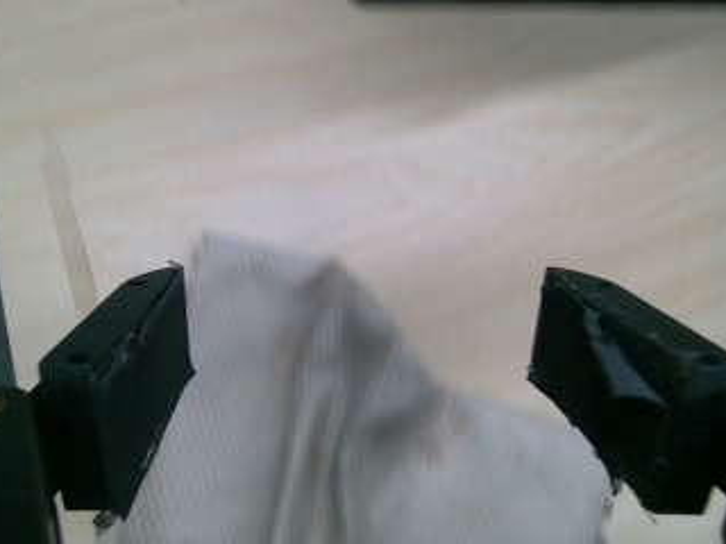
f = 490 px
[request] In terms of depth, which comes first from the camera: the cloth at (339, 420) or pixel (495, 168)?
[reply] the cloth at (339, 420)
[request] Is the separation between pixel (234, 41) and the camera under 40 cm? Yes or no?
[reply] yes
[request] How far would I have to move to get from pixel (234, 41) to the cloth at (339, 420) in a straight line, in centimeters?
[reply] 18.4 cm
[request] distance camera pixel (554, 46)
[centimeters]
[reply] 25.7 cm
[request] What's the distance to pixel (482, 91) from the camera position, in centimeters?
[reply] 24.4 cm
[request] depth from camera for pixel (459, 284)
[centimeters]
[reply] 21.5 cm
